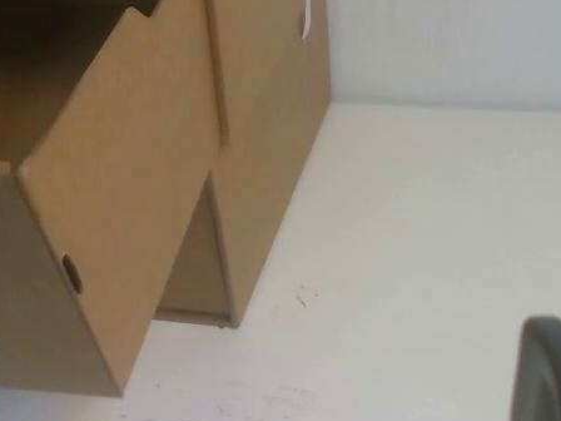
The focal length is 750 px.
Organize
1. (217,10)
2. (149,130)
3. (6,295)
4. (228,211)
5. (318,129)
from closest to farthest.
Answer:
(6,295)
(149,130)
(217,10)
(228,211)
(318,129)

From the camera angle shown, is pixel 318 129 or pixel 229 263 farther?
pixel 318 129

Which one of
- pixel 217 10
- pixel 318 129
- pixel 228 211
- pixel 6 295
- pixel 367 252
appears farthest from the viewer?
pixel 318 129

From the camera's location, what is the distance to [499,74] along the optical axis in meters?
0.741

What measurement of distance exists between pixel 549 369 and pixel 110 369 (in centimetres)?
25.3

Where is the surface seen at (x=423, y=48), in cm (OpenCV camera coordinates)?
(14.0, -15.9, 74.6)

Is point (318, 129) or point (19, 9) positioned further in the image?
point (318, 129)

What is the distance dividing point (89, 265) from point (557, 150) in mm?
504

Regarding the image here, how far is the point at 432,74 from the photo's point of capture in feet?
2.491

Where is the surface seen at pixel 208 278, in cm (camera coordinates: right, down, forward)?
(-4.9, 4.6, 51.1)

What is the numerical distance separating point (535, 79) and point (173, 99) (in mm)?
470

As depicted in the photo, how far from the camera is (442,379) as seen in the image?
47.4 centimetres

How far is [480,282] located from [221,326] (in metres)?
0.189

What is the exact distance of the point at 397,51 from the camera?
75.5 centimetres

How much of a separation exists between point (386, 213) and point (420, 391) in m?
0.193

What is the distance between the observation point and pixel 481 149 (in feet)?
2.277

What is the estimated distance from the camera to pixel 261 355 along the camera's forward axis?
1.657 ft

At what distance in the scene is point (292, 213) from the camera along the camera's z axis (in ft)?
2.092

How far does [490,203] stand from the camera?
62.4 centimetres

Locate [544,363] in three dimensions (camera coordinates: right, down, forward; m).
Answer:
(0.035, 0.020, 0.101)

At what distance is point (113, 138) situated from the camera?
315 millimetres

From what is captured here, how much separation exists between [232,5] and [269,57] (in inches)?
3.76

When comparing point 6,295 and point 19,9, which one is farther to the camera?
point 19,9
